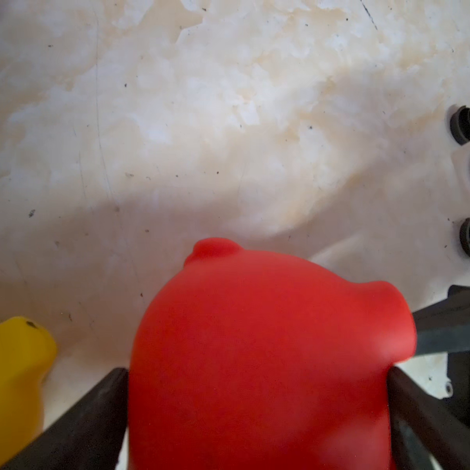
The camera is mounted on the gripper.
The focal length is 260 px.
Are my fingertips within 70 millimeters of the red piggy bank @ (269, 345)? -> yes
